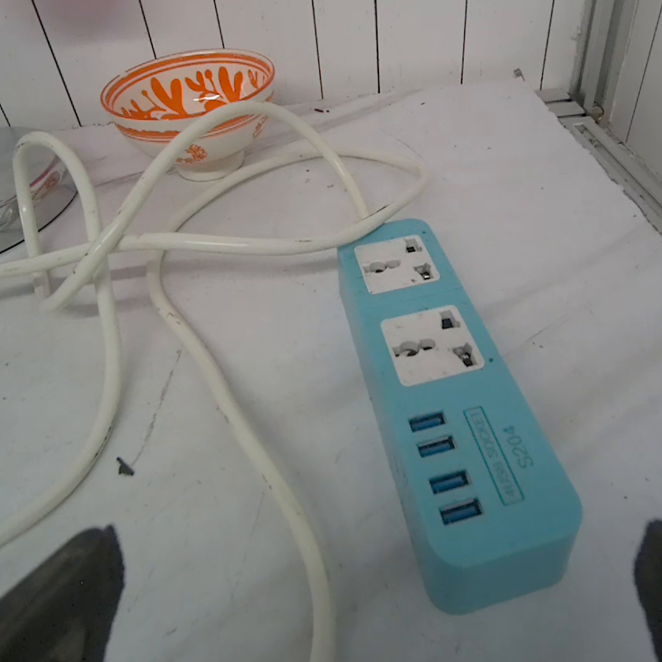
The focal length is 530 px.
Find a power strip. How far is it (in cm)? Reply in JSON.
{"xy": [482, 481], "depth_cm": 16.8}
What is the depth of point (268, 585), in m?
0.176
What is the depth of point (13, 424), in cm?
23.2
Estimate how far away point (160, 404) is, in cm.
23.4
